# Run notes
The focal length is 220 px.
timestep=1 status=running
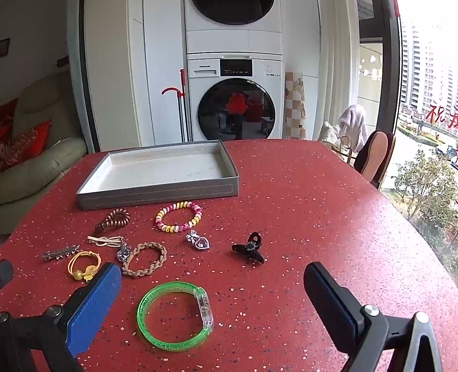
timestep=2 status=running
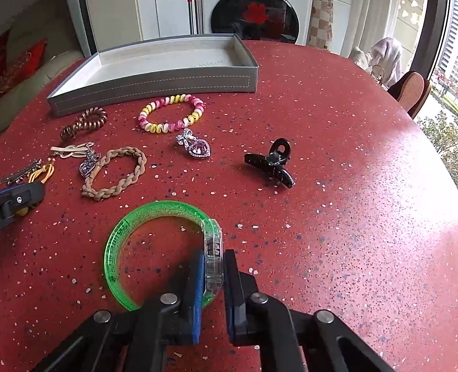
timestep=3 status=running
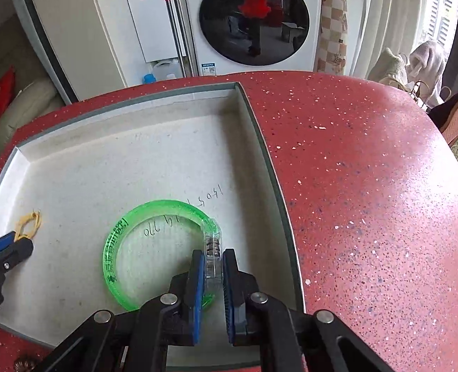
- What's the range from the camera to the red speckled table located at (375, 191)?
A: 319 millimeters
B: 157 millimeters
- B
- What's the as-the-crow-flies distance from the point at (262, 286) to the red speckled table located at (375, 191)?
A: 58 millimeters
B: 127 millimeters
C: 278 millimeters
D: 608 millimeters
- B
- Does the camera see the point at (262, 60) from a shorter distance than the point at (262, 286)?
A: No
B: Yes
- A
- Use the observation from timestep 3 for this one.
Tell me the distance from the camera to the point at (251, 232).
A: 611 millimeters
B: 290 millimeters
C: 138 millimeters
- C
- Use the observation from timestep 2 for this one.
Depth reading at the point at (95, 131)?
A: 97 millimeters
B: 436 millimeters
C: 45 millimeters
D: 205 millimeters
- D
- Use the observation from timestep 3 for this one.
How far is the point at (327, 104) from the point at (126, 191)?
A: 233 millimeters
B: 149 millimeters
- A
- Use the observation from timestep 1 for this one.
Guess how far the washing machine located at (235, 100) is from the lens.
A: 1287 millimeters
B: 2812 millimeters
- A
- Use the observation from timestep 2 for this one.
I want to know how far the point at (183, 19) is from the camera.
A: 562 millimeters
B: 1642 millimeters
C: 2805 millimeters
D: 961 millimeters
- D
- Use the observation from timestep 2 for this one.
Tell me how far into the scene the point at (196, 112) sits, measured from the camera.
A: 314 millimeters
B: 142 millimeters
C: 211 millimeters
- C
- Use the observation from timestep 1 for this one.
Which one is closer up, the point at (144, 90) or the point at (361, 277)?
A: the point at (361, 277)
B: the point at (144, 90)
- A
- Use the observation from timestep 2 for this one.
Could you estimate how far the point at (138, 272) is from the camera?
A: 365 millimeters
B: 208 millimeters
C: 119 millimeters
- C
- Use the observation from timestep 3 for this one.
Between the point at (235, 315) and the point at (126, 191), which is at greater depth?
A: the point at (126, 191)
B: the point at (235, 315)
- A
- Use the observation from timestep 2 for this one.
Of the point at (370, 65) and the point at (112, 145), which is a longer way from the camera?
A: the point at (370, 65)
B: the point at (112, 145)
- A
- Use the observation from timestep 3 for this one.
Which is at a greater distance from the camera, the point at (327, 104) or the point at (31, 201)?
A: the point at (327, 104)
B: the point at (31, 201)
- A
